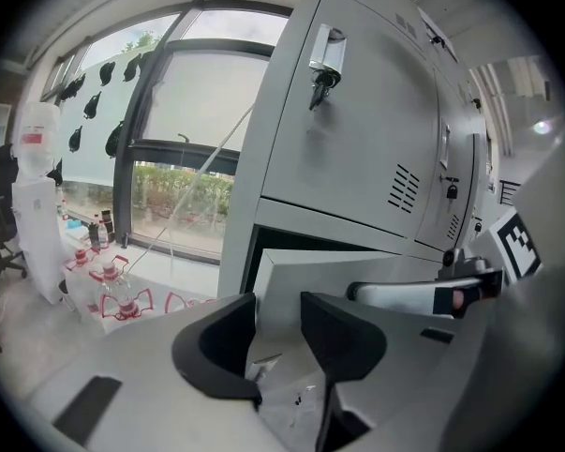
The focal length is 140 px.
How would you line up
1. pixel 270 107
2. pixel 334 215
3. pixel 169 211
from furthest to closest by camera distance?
pixel 169 211
pixel 334 215
pixel 270 107

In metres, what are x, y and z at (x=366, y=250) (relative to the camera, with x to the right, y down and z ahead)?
(0.126, 0.037, 0.193)

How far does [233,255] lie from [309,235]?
9.3 centimetres

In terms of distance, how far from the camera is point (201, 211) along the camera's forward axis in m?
0.89

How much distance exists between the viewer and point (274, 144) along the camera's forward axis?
13.2 centimetres

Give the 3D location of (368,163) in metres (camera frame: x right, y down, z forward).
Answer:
(0.110, -0.078, 0.156)

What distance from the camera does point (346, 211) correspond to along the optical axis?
0.553 feet

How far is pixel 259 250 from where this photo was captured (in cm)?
16.3

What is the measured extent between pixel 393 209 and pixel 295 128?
0.18 metres

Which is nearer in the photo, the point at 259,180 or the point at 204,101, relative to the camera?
the point at 259,180

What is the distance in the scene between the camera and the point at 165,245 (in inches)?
31.38

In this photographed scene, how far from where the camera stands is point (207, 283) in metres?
0.64

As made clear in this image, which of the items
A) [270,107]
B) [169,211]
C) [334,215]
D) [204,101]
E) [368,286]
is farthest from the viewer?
[169,211]

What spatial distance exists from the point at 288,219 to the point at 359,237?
0.349 feet

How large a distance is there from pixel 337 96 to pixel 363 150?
0.237 ft

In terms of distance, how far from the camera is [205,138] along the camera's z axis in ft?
2.22

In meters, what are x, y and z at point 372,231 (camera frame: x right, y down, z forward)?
(0.129, 0.008, 0.186)

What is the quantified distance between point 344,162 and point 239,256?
16.5 centimetres

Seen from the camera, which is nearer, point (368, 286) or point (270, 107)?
point (368, 286)

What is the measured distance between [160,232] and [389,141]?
1.24 m

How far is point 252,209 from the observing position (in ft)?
0.48

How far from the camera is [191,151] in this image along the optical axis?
67.2cm

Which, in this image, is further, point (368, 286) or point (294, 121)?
point (294, 121)
